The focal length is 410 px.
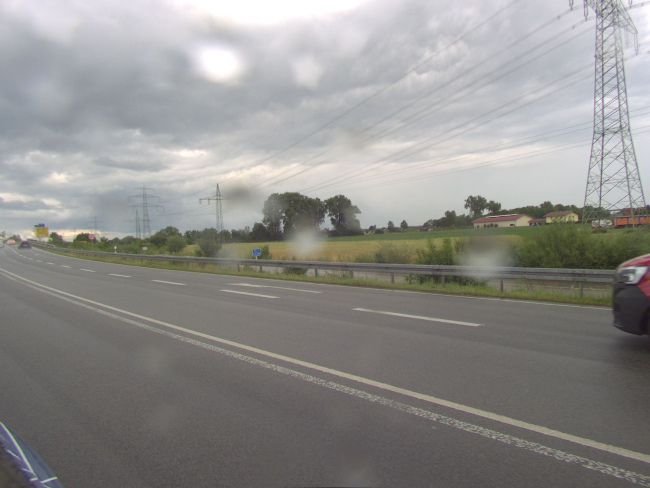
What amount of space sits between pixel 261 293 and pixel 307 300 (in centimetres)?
233

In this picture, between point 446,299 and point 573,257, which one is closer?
point 446,299

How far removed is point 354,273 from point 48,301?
9807 mm

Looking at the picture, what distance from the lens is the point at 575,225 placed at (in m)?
26.5

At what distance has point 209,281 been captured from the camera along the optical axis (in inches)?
678

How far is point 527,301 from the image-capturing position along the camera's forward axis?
10380 mm

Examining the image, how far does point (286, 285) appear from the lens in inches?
596

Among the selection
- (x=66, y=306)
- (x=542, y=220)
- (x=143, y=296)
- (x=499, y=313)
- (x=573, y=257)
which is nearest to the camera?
(x=499, y=313)

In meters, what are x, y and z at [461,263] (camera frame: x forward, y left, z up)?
(14.49, -4.93, -0.69)

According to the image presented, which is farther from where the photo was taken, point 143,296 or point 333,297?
point 143,296

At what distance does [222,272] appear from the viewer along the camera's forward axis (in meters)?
21.6

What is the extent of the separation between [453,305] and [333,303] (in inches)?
114

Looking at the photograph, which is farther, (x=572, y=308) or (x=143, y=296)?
(x=143, y=296)

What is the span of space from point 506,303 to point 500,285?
2.33 meters

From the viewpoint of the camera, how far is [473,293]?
11498mm

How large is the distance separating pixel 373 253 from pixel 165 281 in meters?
31.0

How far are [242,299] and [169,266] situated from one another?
17.7 metres

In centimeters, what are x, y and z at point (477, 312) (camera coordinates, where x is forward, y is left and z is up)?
(863, -328, -143)

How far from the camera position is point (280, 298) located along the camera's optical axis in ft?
37.4

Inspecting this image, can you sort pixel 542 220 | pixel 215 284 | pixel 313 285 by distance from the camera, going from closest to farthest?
pixel 313 285 → pixel 215 284 → pixel 542 220

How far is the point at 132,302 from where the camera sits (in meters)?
11.0

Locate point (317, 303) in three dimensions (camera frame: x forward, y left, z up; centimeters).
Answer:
(1024, 18, -146)

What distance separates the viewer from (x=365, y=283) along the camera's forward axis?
47.2ft
